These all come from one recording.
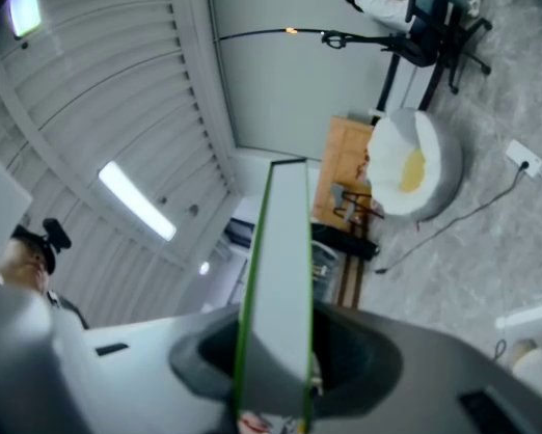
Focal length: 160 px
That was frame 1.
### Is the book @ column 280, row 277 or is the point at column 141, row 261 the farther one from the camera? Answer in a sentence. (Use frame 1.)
That would be the point at column 141, row 261.

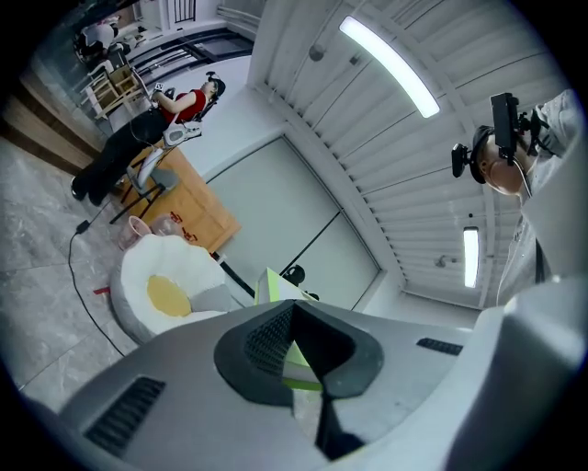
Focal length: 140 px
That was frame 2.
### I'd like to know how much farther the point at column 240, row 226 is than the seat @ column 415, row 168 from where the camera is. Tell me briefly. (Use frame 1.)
About 5.58 meters.

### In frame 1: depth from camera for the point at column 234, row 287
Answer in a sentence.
It's 7.23 meters away.

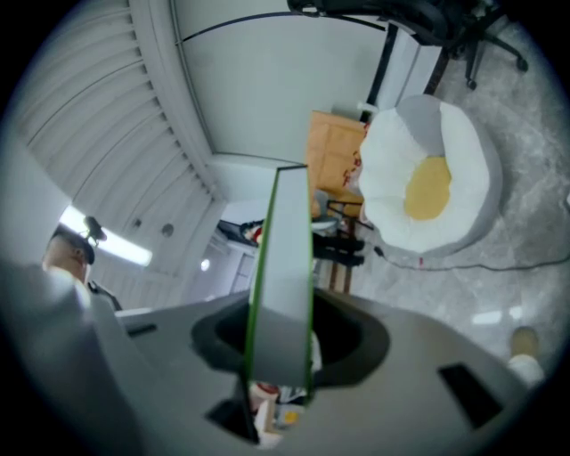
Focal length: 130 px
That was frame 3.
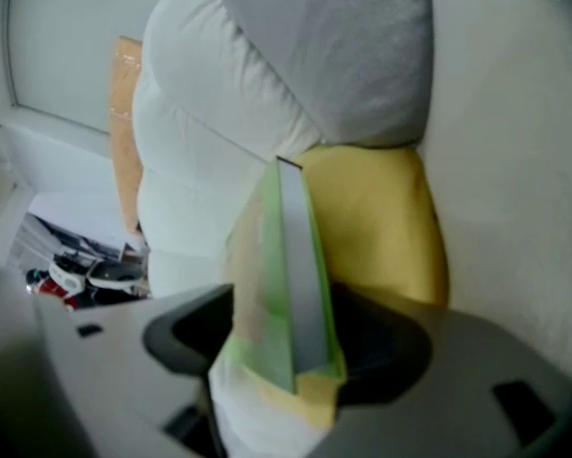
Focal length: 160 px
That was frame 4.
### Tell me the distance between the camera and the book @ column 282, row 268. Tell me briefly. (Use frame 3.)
Looks like 0.09 meters.

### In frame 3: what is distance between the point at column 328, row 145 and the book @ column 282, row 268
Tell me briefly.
Looks like 1.51 meters.

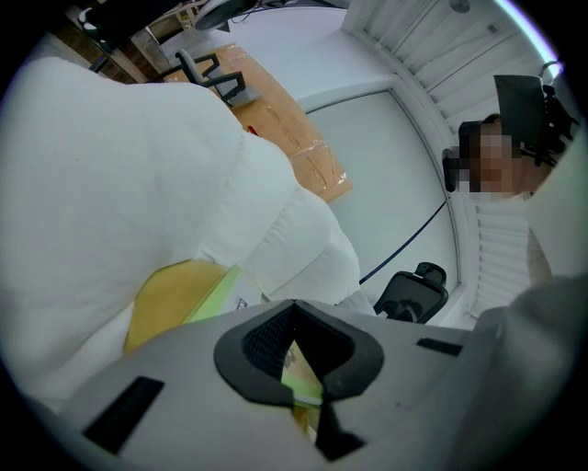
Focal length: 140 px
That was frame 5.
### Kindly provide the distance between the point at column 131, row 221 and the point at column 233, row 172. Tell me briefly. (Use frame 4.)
About 1.83 meters, straight-line.

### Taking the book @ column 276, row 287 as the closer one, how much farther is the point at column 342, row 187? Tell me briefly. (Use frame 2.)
Around 2.05 meters deeper.

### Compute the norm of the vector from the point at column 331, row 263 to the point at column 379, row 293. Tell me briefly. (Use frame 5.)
About 1.38 meters.

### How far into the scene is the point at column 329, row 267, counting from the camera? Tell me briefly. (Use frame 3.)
About 2.23 meters from the camera.

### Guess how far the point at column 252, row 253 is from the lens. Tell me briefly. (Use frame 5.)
0.33 meters from the camera.

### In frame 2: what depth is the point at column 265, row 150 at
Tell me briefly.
About 2.05 meters.

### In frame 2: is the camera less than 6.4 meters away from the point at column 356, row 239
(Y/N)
Y.

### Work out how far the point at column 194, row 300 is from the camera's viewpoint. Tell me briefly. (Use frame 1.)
Estimated at 5.89 meters.

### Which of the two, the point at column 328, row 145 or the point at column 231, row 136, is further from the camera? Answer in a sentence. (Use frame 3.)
It would be the point at column 231, row 136.

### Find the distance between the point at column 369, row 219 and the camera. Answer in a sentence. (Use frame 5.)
Its depth is about 1.26 meters.

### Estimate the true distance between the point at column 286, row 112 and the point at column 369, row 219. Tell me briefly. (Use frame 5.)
Somewhere around 1.19 meters.

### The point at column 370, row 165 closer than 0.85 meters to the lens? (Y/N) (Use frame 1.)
N.

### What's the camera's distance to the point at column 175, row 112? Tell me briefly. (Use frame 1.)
1.71 meters from the camera.

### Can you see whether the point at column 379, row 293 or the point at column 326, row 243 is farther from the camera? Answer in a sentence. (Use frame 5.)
The point at column 379, row 293 is more distant.

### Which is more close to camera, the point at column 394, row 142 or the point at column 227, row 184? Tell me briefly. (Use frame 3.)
The point at column 394, row 142, it seems.

